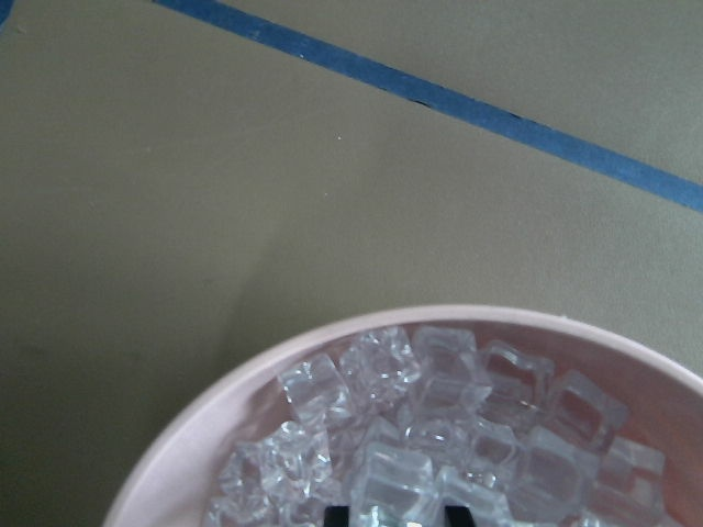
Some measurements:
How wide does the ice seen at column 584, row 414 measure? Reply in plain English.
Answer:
I'd say 1.0 inches.
